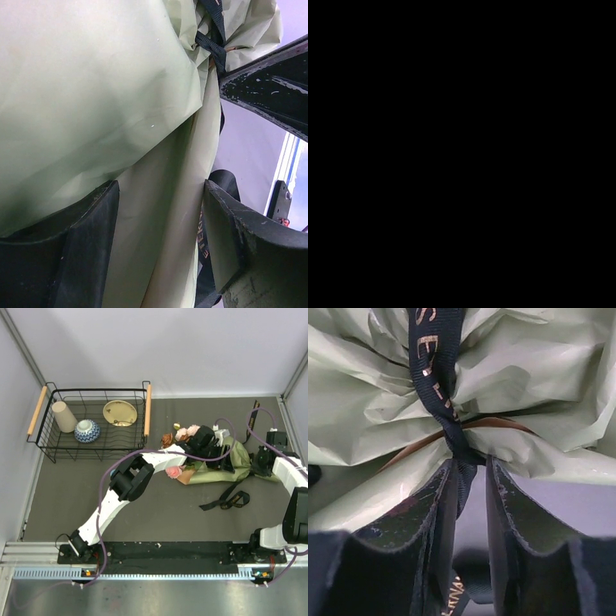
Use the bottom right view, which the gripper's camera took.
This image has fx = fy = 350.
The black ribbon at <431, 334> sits 6 centimeters from the gripper's fingertips.
